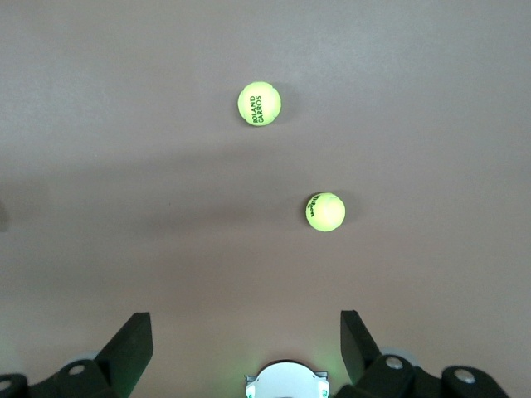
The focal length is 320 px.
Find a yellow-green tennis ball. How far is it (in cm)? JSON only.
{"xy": [259, 99], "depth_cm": 49.1}
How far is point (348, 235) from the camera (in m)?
0.615
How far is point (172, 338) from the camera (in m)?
0.701
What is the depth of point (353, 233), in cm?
61.4
